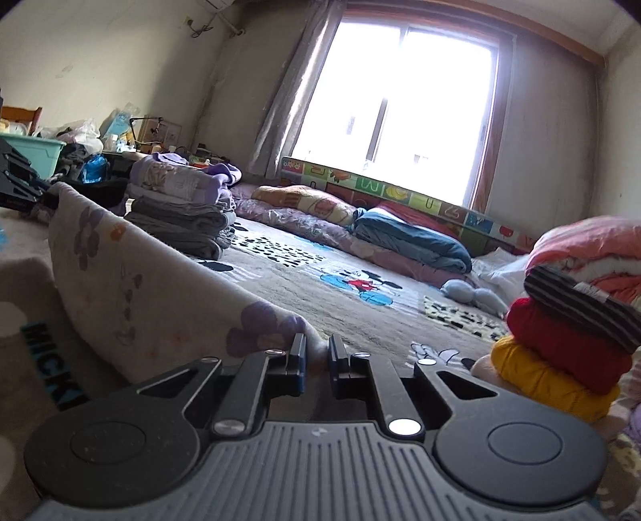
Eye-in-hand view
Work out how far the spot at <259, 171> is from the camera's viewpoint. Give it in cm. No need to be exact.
190 cm.
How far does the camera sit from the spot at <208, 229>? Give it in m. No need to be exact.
0.61 m.
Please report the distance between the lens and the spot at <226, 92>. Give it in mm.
2051 mm.
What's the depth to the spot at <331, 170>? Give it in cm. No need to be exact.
180 cm.
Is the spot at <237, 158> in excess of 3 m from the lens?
No.
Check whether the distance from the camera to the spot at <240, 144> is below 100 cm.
No.
